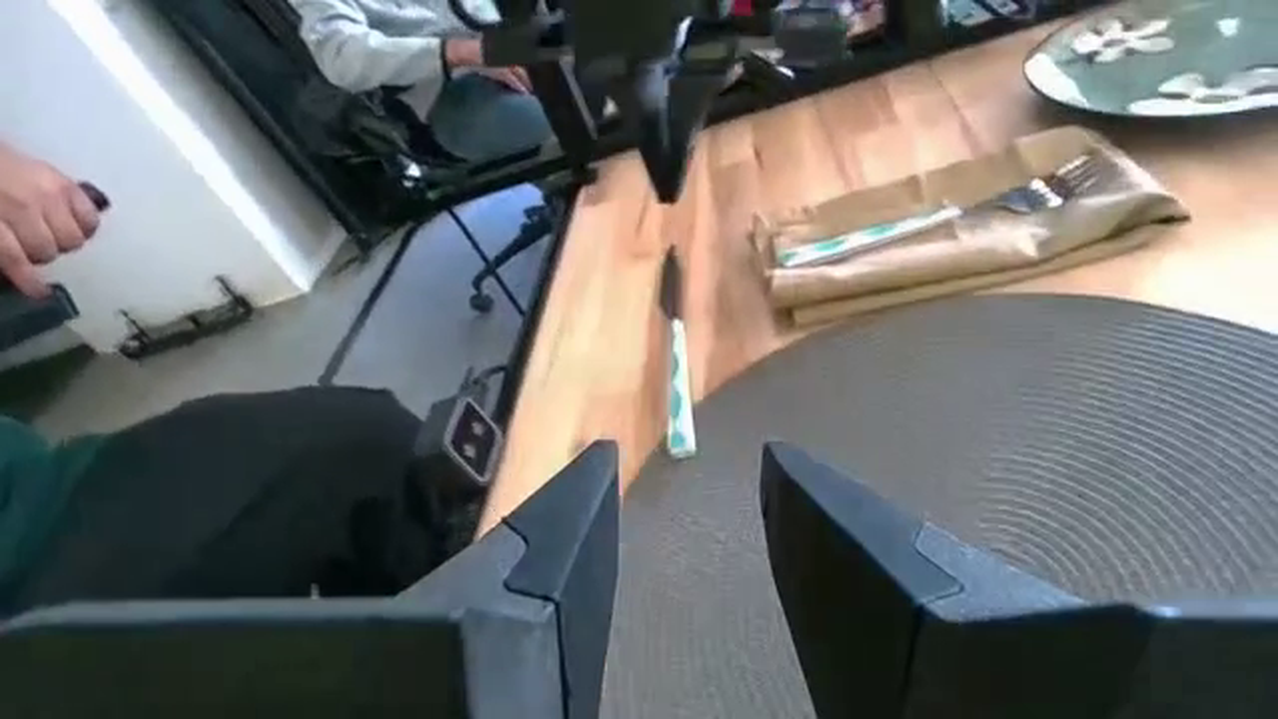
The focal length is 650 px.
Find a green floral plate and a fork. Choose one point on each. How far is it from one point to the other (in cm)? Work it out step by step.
Green floral plate: at (1161, 58), depth ≈ 47.2 cm
Fork: at (1049, 190), depth ≈ 40.6 cm
Offset across the image ≈ 16.9 cm
Depth offset = 47.2 - 40.6 = 6.6 cm
Straight-line distance = √(offset across the image² + depth offset²) = √(16.9² + 6.6²) = 18.1 cm
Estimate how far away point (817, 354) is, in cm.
39.7
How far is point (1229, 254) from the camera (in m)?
0.343
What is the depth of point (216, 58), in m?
2.301
